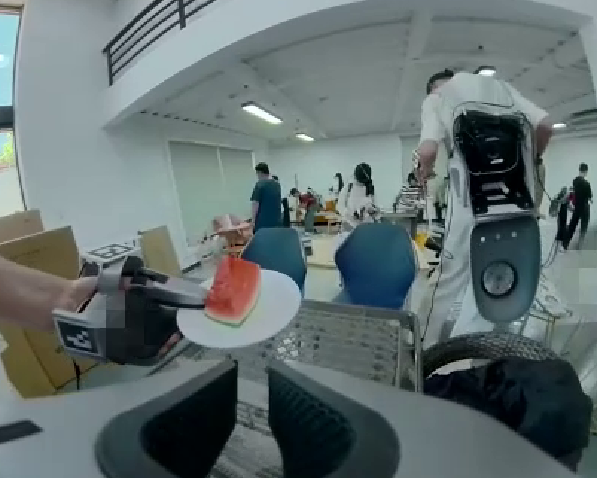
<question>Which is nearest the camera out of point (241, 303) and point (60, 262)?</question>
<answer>Point (241, 303)</answer>
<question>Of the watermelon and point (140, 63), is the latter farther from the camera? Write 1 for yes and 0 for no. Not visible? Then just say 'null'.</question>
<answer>1</answer>
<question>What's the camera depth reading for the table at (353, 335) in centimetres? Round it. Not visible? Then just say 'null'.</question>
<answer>63 centimetres</answer>
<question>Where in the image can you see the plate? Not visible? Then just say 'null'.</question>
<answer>(256, 316)</answer>
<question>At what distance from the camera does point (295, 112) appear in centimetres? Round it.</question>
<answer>431 centimetres</answer>
